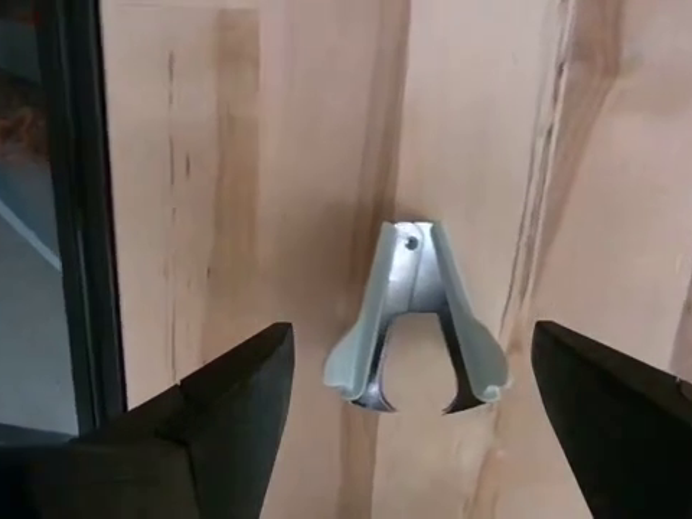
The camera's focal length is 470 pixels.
The 3D distance between point (x=526, y=20) and point (x=222, y=426) comes to 4.9 inches.
Measured point to point, point (x=114, y=120) and point (x=167, y=191) are 1.1 inches apart.
The estimated distance from point (x=389, y=387) to point (x=475, y=495) is 1.9 inches.
